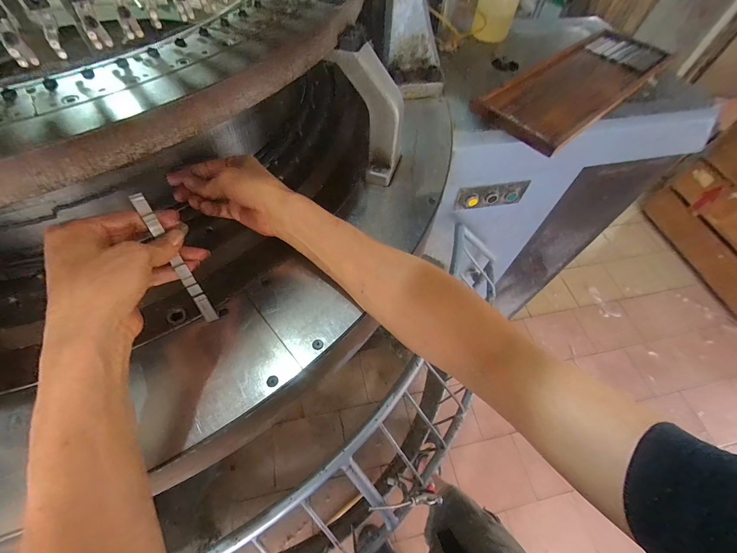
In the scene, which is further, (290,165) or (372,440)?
(372,440)

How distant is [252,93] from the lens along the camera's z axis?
0.878 ft

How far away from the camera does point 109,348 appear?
216 millimetres

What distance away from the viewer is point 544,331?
1.672 m

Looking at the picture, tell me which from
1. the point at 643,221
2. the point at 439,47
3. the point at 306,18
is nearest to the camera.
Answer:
the point at 306,18

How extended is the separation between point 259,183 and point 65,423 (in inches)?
9.47

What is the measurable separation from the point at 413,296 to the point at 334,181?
9.34 inches

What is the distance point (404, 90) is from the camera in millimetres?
575

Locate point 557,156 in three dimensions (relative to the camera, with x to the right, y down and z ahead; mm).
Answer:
(566, -360, 929)

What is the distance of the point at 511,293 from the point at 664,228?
1.582 m

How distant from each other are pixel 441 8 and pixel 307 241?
64.1 cm

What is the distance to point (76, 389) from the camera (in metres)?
0.195

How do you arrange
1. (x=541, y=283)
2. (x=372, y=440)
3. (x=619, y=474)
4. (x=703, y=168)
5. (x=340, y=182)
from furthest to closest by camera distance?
(x=703, y=168) → (x=372, y=440) → (x=541, y=283) → (x=340, y=182) → (x=619, y=474)

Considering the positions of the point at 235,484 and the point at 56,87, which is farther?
the point at 235,484

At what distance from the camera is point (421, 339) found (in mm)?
307

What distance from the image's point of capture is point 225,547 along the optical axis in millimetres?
390

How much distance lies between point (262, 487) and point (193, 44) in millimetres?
1487

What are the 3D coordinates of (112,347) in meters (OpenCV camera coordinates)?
(-0.180, 0.050, 0.218)

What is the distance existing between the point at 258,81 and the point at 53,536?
1.118 feet

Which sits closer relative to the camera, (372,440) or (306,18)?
(306,18)

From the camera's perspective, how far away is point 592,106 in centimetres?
58.0

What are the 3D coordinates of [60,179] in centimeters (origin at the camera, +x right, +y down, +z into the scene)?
(-20.8, -6.5, 21.0)

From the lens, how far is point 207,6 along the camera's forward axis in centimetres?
28.9
